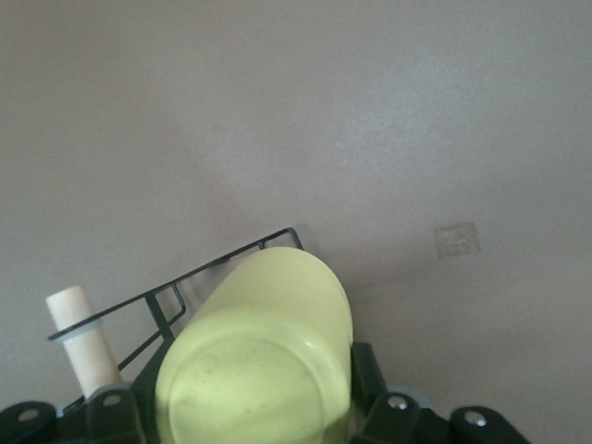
Relative to the camera, the yellow cup near (257, 374) sits at a depth of 11 cm.
Relative to the camera, pixel (230, 3) sits at a depth of 31 cm.
Relative to the camera, pixel (444, 380) sits at a depth of 30 cm.
